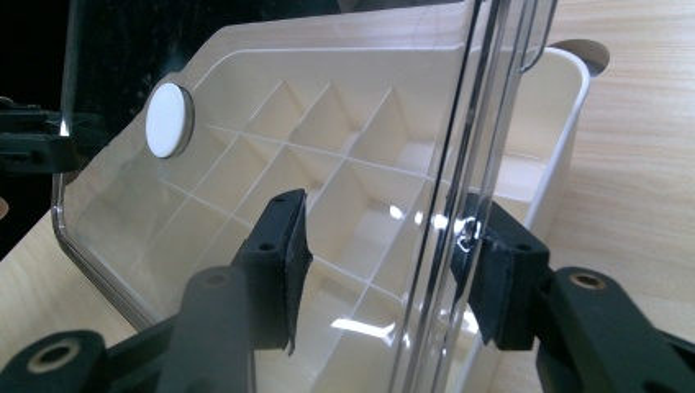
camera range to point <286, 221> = 8.6 cm.
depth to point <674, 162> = 18.7 cm.
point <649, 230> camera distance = 17.5 cm.
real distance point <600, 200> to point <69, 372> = 22.8 cm.
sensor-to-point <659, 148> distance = 19.4 cm.
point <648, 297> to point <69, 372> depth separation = 11.1 cm.
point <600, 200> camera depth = 19.2 cm.
